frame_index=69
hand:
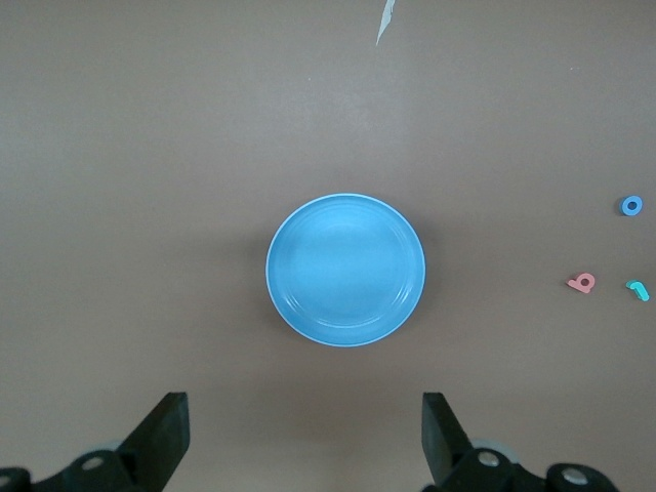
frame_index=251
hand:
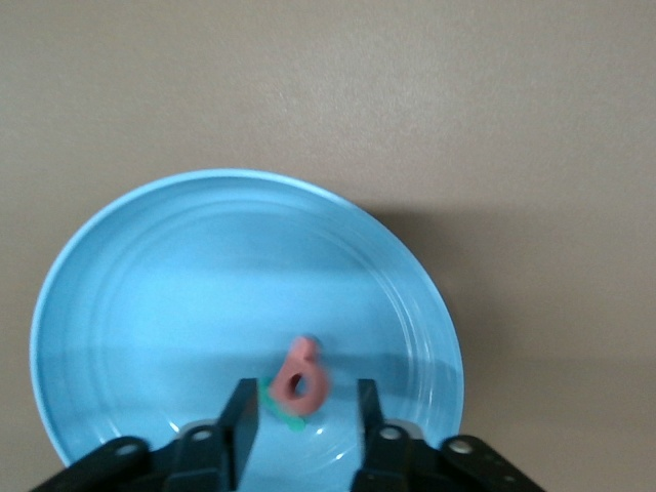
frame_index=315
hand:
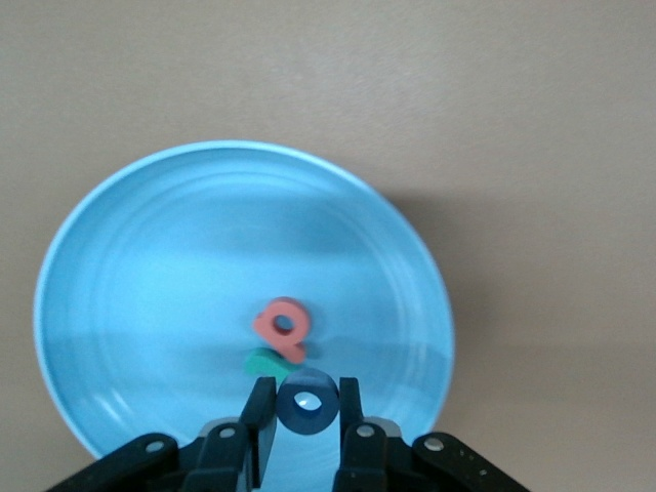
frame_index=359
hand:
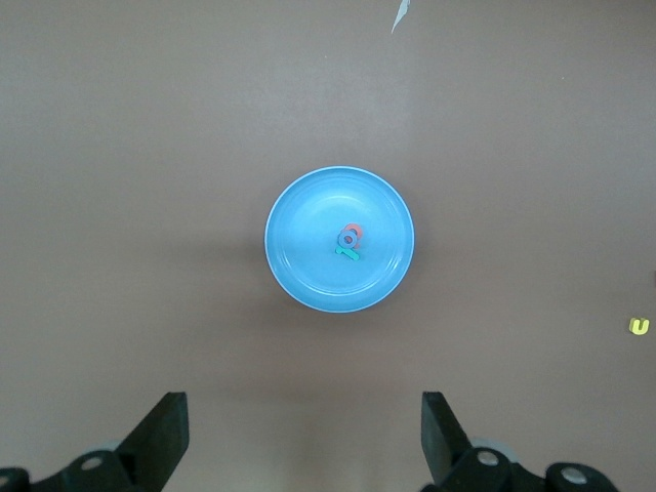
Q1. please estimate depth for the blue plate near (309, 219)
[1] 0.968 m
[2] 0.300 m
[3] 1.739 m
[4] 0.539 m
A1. 4

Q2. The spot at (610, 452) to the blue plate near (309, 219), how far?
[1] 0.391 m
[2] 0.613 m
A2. 2

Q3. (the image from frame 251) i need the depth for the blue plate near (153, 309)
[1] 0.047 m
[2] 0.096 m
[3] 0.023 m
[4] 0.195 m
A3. 4

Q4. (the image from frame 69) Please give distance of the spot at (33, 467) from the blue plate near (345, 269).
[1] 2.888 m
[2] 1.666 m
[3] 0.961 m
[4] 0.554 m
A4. 4

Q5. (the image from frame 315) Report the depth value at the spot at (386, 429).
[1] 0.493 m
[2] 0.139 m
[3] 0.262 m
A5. 2

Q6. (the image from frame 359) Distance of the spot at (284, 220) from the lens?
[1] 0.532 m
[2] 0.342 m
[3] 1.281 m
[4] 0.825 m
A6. 1

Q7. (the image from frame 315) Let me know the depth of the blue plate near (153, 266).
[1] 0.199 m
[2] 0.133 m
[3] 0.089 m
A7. 1

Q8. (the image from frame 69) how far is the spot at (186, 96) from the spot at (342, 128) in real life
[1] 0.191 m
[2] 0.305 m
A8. 1

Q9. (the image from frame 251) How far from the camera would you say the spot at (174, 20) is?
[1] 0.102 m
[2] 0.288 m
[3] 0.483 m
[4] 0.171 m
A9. 4

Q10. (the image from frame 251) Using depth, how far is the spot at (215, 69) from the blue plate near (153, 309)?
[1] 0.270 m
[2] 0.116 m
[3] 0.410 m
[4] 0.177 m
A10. 2

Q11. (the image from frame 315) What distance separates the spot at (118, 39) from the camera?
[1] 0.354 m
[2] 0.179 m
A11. 2

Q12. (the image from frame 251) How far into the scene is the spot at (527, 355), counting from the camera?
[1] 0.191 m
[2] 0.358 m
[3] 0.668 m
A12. 1

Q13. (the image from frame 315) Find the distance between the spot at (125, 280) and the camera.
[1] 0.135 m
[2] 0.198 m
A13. 2

